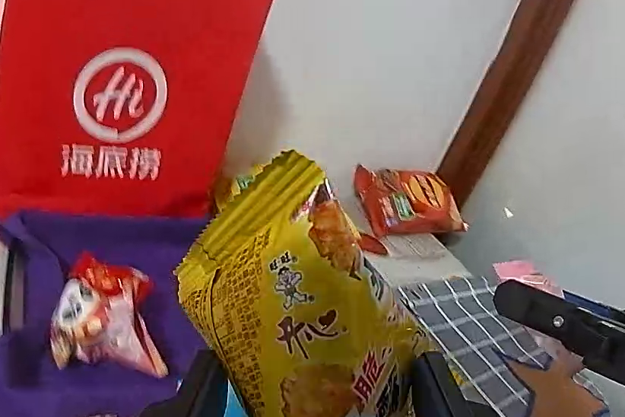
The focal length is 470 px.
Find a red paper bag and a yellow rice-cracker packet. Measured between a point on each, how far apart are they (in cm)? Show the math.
Red paper bag: at (126, 58), depth ≈ 34.6 cm
Yellow rice-cracker packet: at (316, 344), depth ≈ 9.0 cm
Difference in the image plane ≈ 23.5 cm
Depth difference = 34.6 - 9.0 = 25.6 cm
Total distance = sqrt(difference in the image plane^2 + depth difference^2) = sqrt(23.5^2 + 25.6^2) = 34.8 cm
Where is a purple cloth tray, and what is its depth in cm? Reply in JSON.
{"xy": [20, 385], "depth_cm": 24.7}
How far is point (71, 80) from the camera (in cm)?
33.3
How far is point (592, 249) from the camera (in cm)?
60.7
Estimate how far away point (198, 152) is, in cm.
43.3
